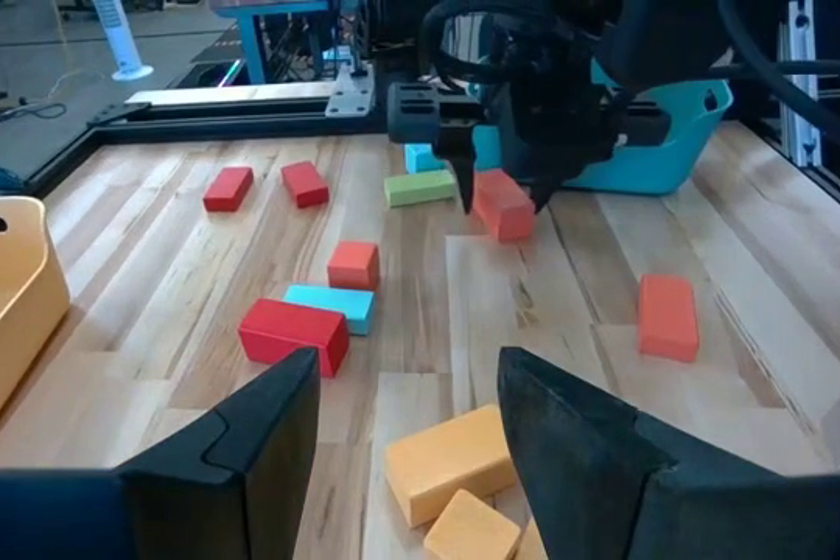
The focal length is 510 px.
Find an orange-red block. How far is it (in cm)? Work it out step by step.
Location: (668, 313)
Edges: (638, 318), (696, 318)
Apparent span = 696 - 638 = 58 px
Real span ≈ 3.4 cm
Depth = focal length · real span / apparent span = 510 · 3.4 / 58 = 29.9 cm
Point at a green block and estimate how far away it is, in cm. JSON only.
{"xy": [422, 187], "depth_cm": 44.6}
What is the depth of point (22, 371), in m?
0.321
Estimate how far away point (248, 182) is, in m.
0.496
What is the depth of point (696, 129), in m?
0.375
